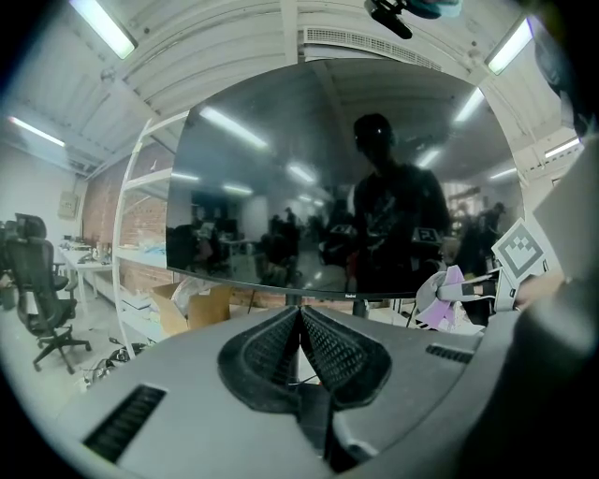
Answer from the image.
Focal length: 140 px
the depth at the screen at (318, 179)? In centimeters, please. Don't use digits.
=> Thirty centimetres.
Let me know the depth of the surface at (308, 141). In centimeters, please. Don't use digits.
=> Thirty centimetres.
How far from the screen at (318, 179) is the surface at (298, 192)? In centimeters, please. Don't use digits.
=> Five centimetres.
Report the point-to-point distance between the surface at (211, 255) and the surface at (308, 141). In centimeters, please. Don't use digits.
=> Forty centimetres.
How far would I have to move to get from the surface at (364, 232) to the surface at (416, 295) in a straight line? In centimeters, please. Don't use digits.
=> Nineteen centimetres.
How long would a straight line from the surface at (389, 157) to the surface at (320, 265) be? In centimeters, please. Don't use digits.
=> Twenty-eight centimetres.
